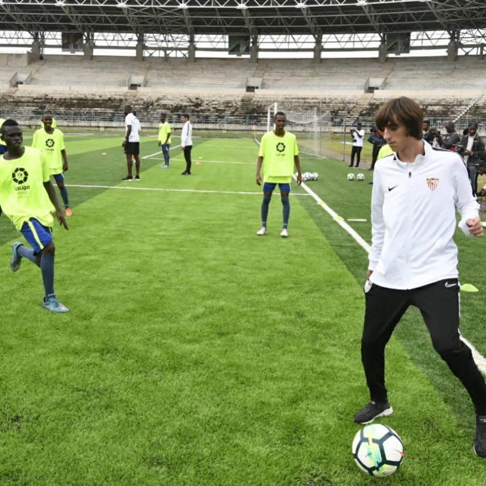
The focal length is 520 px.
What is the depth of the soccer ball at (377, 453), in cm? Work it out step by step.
Opposite edges: (377, 423), (377, 477)
True span ≈ 31.1 cm
Span in pixels = 477 - 423 = 54 px
Depth = focal length · true span / span in pixels = 520 · 31.1 / 54 = 299.5 cm
